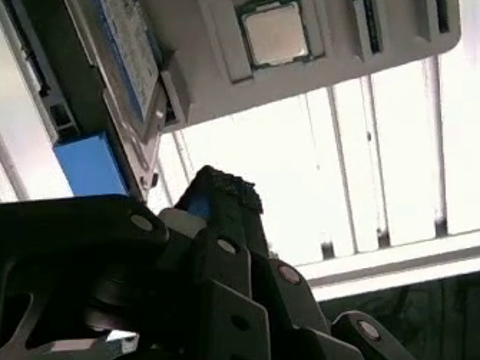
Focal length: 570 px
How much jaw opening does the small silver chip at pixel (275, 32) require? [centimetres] The small silver chip at pixel (275, 32) has a width of 3.1 centimetres.
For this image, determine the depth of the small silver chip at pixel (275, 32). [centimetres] The distance from the camera to the small silver chip at pixel (275, 32) is 31.8 centimetres.
